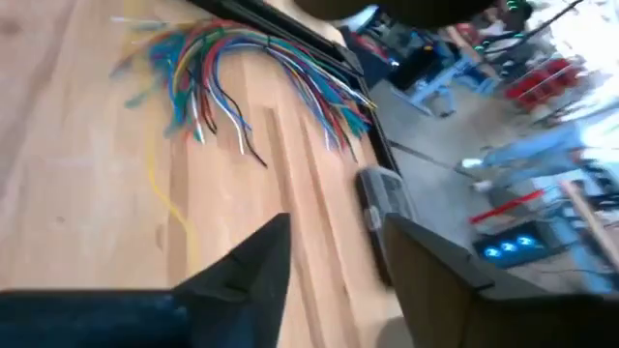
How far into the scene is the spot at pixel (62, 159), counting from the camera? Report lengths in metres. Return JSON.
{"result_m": 0.209}
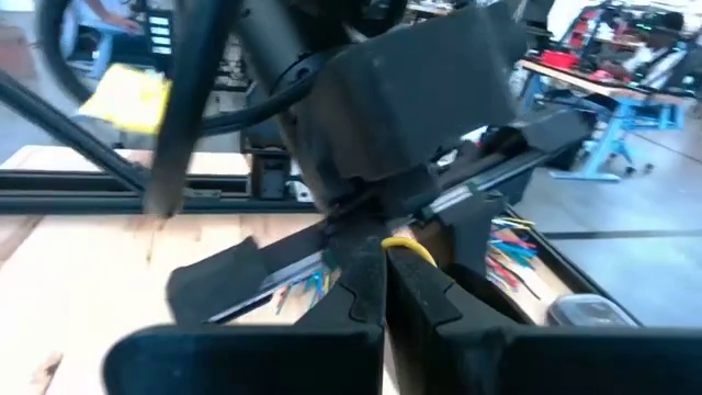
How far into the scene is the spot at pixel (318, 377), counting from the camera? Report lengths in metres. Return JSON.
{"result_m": 0.035}
